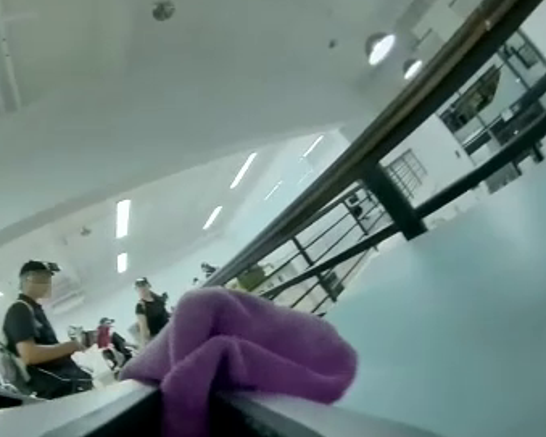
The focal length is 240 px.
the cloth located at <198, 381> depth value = 0.08 meters
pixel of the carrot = No carrot in this image
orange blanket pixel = Not visible
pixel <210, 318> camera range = 0.10 meters
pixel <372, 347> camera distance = 0.28 meters
